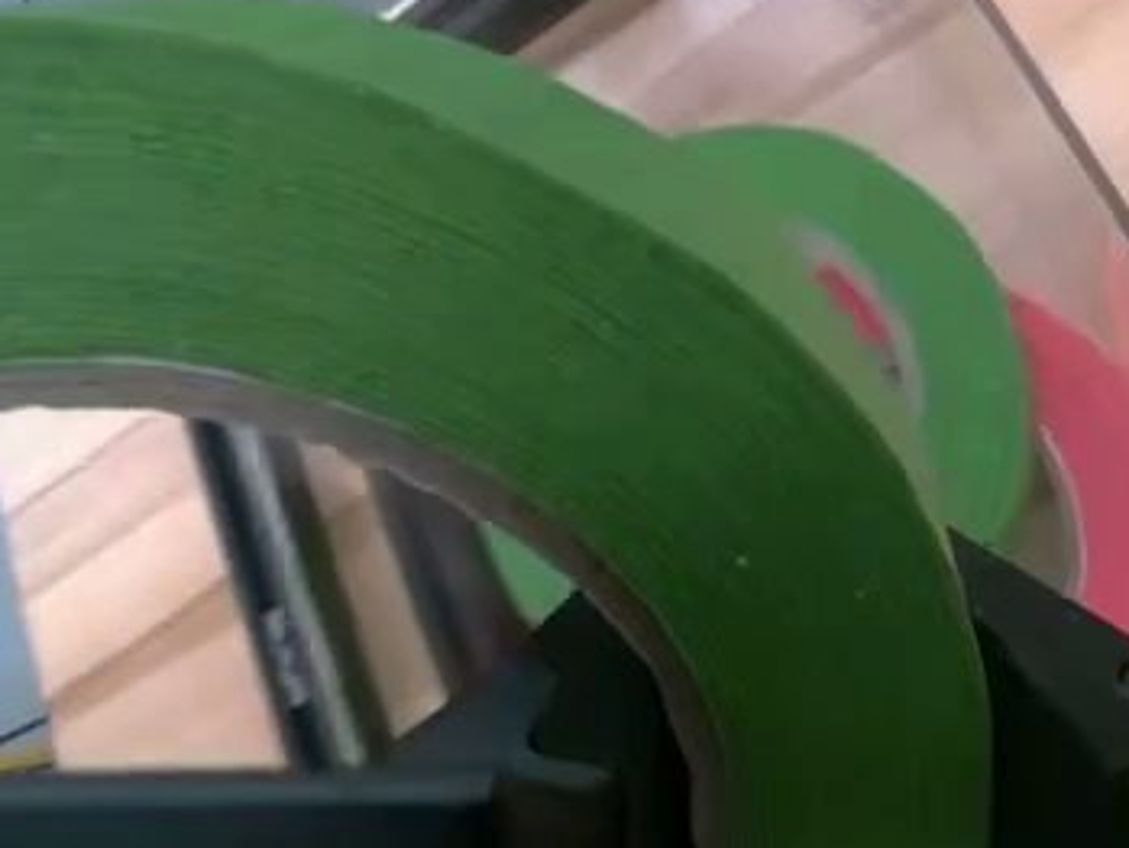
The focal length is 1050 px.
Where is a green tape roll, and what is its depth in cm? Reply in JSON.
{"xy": [803, 186], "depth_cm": 21.7}
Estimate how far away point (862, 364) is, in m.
0.075
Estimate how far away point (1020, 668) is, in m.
0.073
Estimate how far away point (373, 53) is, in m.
0.064
